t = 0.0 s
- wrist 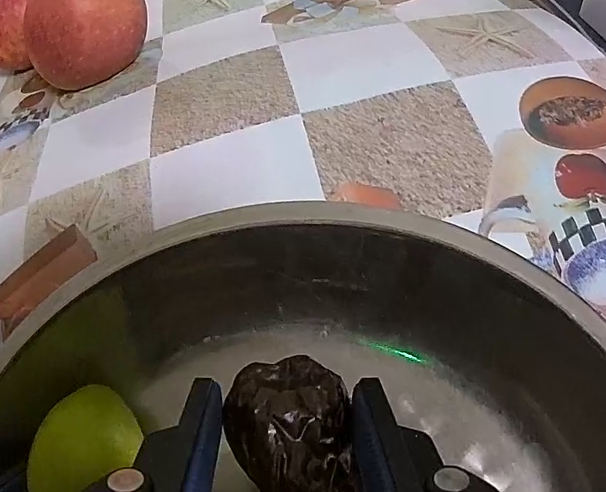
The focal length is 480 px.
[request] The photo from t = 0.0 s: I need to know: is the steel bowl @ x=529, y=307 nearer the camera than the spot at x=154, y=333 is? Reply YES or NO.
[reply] YES
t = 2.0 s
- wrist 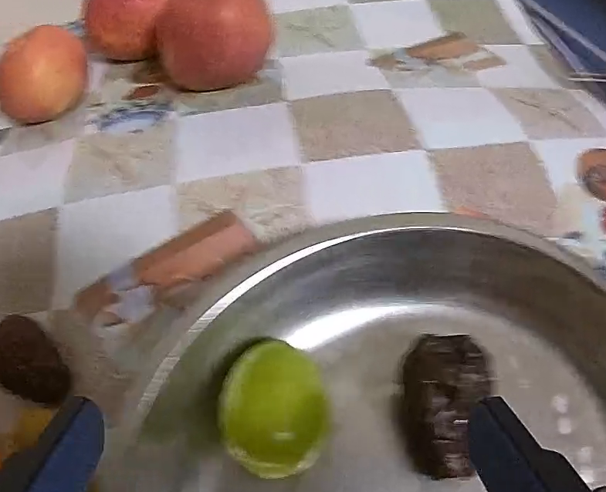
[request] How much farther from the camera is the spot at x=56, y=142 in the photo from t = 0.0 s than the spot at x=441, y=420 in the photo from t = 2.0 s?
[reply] 6.9 cm
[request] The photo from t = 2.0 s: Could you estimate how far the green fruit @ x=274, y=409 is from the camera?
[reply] 15.1 cm
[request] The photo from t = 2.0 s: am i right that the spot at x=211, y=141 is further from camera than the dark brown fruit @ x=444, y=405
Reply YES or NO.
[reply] YES
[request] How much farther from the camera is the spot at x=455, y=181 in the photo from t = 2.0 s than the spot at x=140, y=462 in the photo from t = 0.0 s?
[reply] 15.0 cm
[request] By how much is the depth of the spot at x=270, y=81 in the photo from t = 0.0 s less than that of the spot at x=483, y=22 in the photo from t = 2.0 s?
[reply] 13.1 cm
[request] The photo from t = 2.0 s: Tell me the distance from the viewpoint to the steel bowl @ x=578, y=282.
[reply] 17.6 cm
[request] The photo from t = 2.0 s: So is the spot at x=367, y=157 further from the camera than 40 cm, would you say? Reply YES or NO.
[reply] NO
